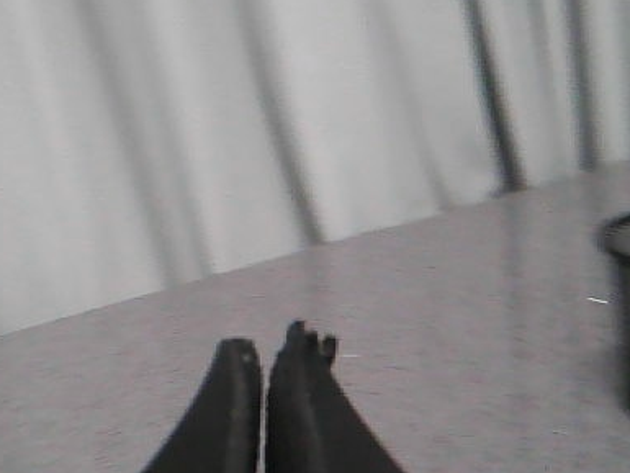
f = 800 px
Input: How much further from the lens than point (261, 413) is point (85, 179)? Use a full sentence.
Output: The range offset of point (85, 179) beyond point (261, 413) is 51.0cm.
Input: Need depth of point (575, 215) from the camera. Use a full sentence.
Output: From the viewpoint of this photo, point (575, 215) is 74.6cm away.
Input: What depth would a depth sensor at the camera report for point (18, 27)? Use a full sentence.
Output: Along the camera's viewing axis, point (18, 27) is 56.3cm out.
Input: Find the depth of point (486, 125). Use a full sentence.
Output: The distance from the camera to point (486, 125) is 83.2cm.
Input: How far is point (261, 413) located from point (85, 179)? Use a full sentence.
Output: From point (261, 413) to point (85, 179) it is 54.1cm.
